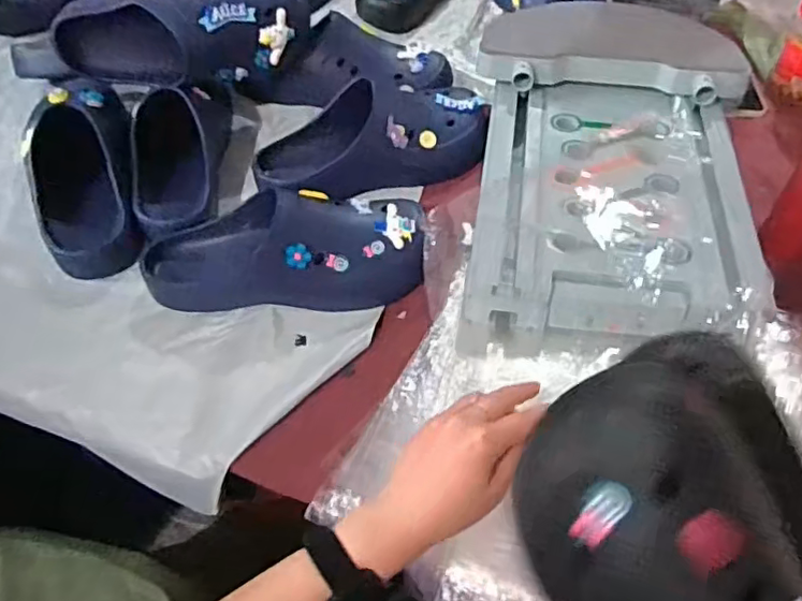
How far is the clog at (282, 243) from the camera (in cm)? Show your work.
Edge pixels: (143, 254), (423, 254)
Real size: about 28.9 cm
Apparent size = 423 - 143 = 280 px
Focal length: about 630 px
Distance = focal length * real size / apparent size = 630 * 28.9 / 280 = 65.0 cm
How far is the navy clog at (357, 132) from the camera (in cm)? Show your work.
Edge pixels: (266, 147), (473, 169)
Real size: about 25.6 cm
Apparent size = sqrt((473 - 266)^2 + (169 - 147)^2) = 208 px
Distance = focal length * real size / apparent size = 630 * 25.6 / 208 = 77.5 cm
